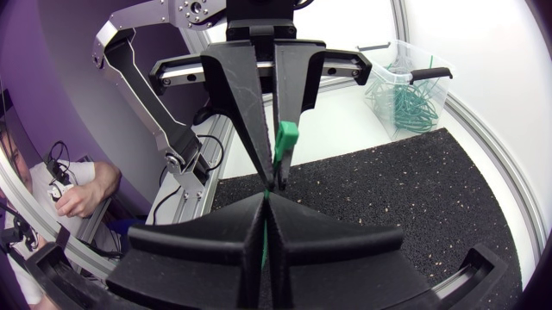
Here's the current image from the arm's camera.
With the point at (404,131) set to zero depth, the point at (396,37) sits at 161 mm.
The point at (102,158) appears at a camera distance of 970 mm.
The distance between the lens and the point at (229,59) is 96 mm.
